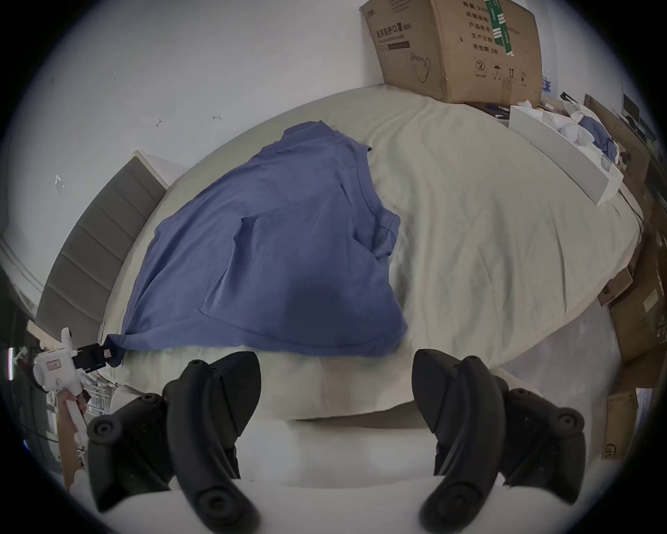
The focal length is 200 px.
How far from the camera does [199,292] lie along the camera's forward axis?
253 millimetres

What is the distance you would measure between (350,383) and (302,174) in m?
0.319

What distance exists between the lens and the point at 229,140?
2.910 feet

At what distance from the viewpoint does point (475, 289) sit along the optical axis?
14.4 cm

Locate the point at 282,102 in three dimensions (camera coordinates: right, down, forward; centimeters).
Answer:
(-26.8, -86.7, 78.2)

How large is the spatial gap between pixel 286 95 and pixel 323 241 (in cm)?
104.7

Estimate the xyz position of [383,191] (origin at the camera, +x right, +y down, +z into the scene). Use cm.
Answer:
(6.5, -9.7, 23.6)

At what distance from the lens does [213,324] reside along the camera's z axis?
213 mm

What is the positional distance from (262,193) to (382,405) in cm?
35.0

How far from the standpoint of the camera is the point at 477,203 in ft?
0.611

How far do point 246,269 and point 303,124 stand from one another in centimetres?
43.4

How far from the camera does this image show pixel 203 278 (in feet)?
0.863

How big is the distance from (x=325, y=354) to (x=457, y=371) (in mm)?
119

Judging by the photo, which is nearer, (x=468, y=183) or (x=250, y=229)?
(x=468, y=183)

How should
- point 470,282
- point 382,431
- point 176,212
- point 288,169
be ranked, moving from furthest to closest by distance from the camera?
point 176,212, point 288,169, point 470,282, point 382,431

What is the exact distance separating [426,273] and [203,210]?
1.556ft

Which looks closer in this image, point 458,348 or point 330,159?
point 458,348

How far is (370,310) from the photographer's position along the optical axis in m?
0.166

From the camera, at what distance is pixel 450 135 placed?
0.278m

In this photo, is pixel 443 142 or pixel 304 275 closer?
pixel 304 275

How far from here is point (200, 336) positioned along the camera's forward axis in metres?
0.215

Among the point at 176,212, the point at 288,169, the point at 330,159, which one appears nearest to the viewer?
the point at 330,159

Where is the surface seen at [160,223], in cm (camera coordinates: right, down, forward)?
(-57.1, -14.4, 47.9)
